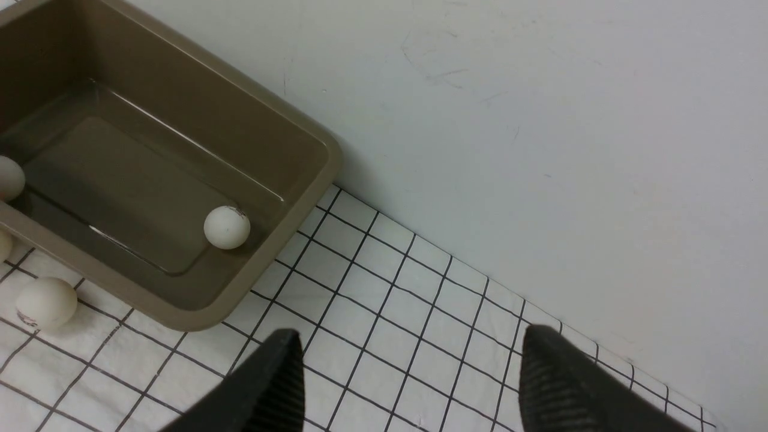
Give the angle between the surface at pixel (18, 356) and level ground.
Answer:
roughly 0°
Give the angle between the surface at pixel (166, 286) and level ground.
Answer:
roughly 0°
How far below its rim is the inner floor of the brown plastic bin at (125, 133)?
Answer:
roughly 0.088 m
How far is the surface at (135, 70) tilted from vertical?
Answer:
roughly 9°
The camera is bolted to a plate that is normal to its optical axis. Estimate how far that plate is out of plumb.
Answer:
roughly 52°
